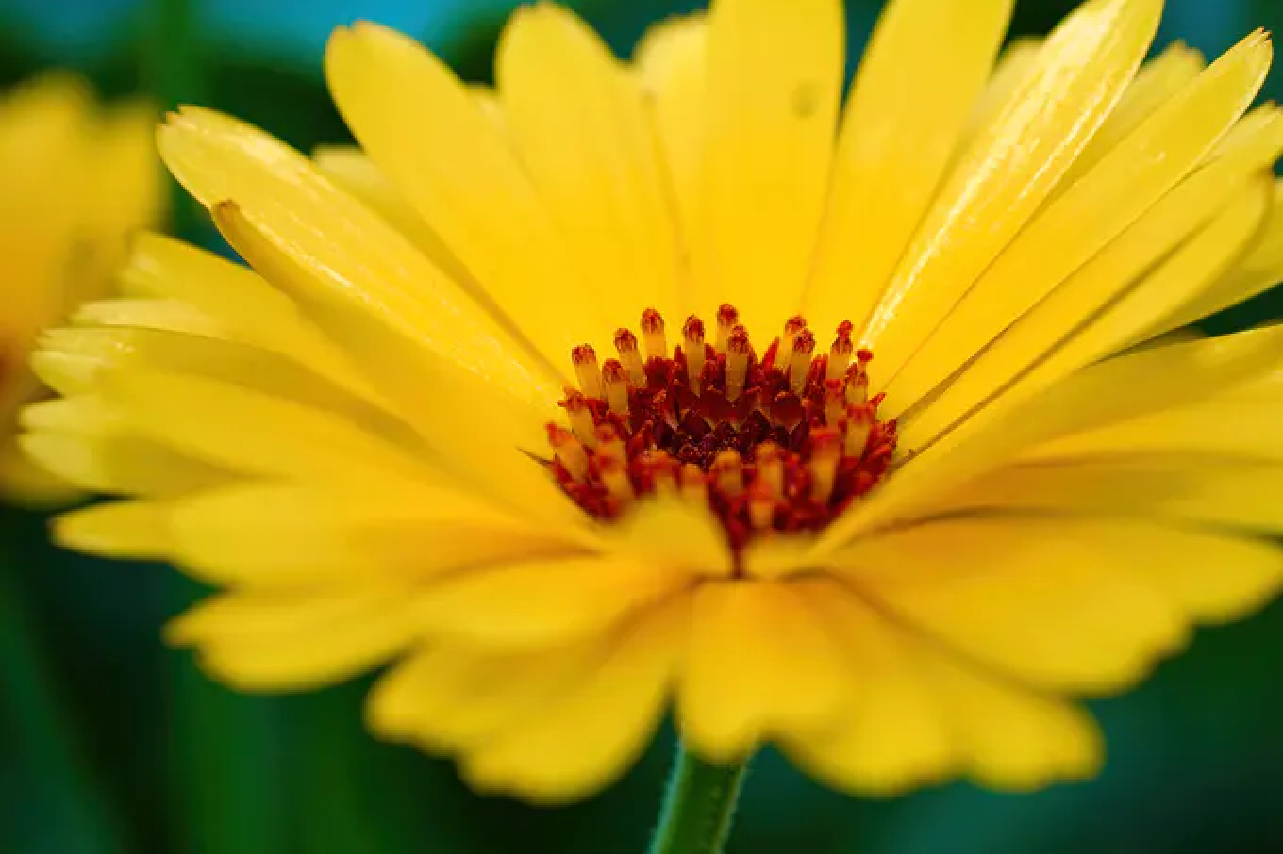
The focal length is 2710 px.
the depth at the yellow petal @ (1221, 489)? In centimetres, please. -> 10 centimetres
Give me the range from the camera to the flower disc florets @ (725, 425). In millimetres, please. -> 130 millimetres
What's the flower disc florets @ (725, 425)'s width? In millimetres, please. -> 16 millimetres
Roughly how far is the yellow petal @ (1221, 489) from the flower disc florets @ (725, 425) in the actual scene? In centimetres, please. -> 4 centimetres
